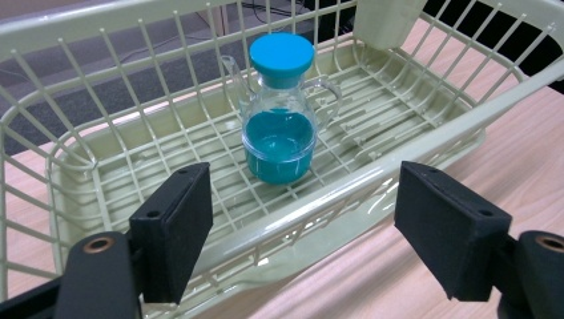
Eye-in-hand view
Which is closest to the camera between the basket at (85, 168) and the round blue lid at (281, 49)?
The round blue lid, by the look of it.
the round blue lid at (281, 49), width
I'd put it at 3.8 centimeters.
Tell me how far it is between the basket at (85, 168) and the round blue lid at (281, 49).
approx 21.1 centimeters
